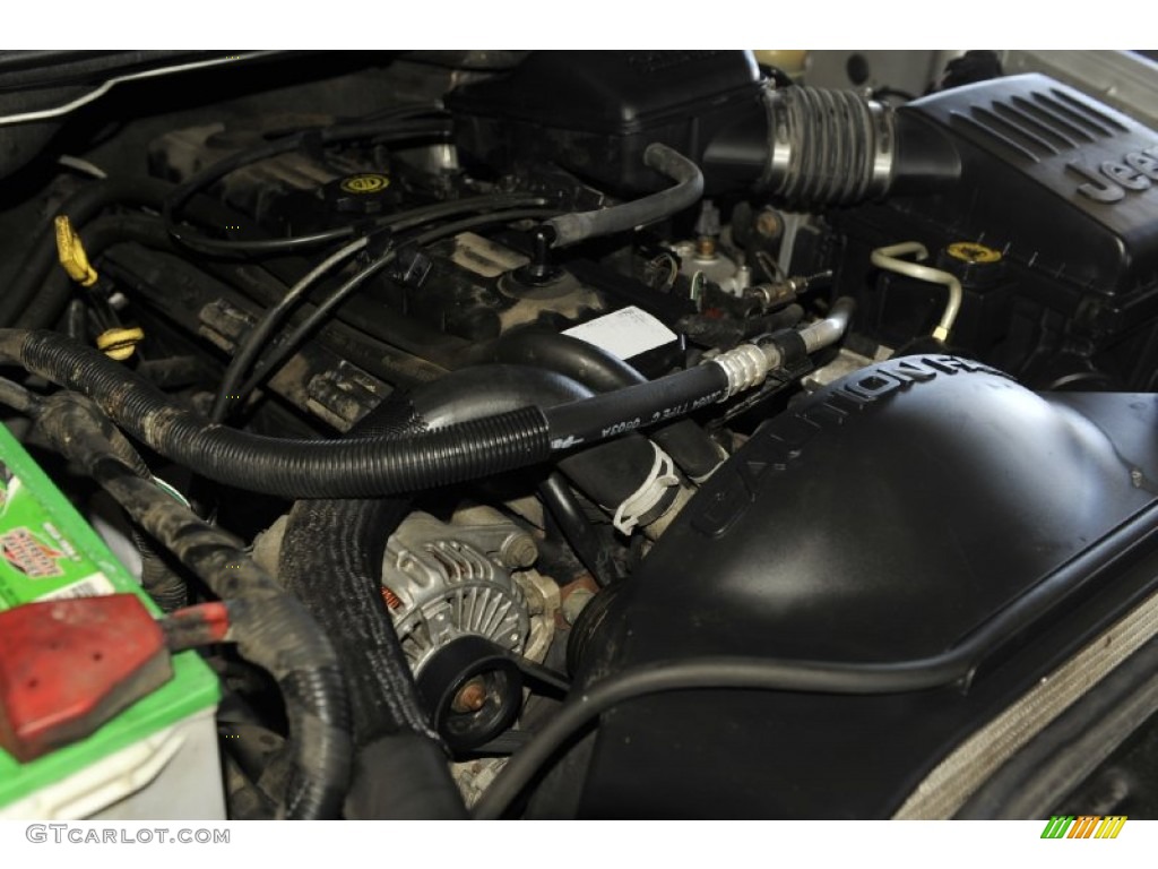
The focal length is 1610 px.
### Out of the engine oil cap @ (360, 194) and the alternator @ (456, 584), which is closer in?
the alternator

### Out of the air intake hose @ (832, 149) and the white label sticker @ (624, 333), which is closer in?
the white label sticker

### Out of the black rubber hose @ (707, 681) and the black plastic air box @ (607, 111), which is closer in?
the black rubber hose

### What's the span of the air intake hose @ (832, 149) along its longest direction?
0.264 m

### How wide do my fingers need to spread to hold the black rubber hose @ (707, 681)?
0.020 m

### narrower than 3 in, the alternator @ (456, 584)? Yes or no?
no

